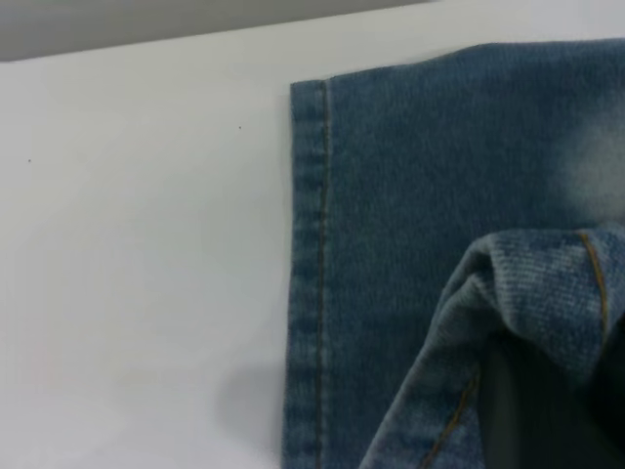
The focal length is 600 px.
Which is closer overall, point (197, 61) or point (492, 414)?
point (492, 414)

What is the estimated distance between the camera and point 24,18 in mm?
307

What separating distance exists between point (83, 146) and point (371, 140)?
12.9cm

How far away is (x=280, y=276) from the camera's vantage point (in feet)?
0.824

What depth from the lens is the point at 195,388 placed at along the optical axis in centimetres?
23.5

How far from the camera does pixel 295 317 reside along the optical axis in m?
0.243

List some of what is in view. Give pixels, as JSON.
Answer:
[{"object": "leg", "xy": [527, 294]}]

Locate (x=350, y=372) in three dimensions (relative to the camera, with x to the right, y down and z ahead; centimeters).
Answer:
(1.2, 5.1, 23.3)

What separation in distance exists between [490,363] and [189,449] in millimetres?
146

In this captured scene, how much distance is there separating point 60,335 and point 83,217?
5.1cm

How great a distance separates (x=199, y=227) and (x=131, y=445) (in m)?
0.091

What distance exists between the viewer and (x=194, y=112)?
0.907 feet

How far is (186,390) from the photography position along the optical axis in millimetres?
235

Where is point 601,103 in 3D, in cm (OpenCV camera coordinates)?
(12.7, -6.3, 27.2)

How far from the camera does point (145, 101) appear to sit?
0.278m

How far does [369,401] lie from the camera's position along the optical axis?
0.229 meters

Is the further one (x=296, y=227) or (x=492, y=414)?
(x=296, y=227)
